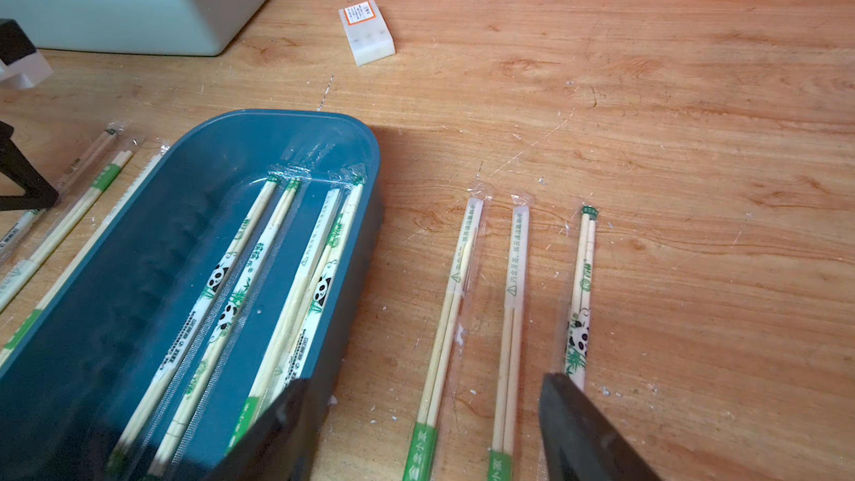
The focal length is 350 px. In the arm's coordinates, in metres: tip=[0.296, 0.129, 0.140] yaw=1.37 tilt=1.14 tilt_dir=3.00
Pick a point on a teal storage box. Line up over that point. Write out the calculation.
Teal storage box: pixel (100, 322)
Going straight down, the gripper lands at: (455, 444)
Offset right in the picture ≈ -0.215 m
Offset up in the picture ≈ 0.054 m
Picture right, in the arm's axes = (cos(yaw), sin(yaw)) = (cos(1.37), sin(1.37)) = (0.199, 0.980)
Picture up, in the arm's axes = (-sin(yaw), cos(yaw)) = (-0.980, 0.199)
Move = offset right · picture right + offset up · picture up = -0.215 · (0.199, 0.980) + 0.054 · (-0.980, 0.199) = (-0.096, -0.200) m
Goal = tip + move = (0.296, 0.129) + (-0.096, -0.200) = (0.200, -0.071) m
Distance to move = √((-0.096)² + (-0.200)²) = 0.222 m
Lined up before the move (within 0.02 m)? 0.222 ≥ 0.02, so no
